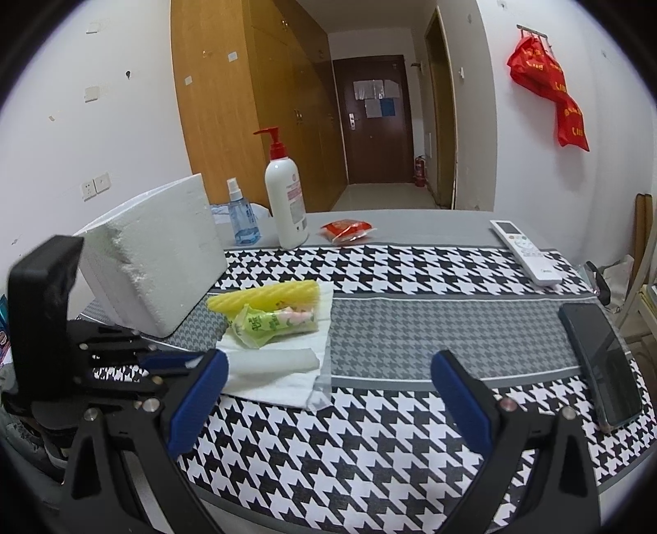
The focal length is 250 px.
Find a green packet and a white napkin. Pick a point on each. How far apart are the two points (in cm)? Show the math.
Green packet: at (256, 327), depth ~ 22.5 cm
White napkin: at (290, 388), depth ~ 19.4 cm
Difference in the image plane ~ 5.8 cm
Depth difference = 22.5 - 19.4 = 3.1 cm
Distance = sqrt(difference in the image plane**2 + depth difference**2) = sqrt(5.8**2 + 3.1**2) = 6.6 cm
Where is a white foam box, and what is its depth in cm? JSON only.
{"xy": [154, 256], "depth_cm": 24.1}
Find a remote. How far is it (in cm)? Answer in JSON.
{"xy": [539, 268], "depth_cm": 24.7}
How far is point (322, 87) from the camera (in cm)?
232.5
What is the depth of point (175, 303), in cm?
27.8
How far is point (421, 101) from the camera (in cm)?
265.4
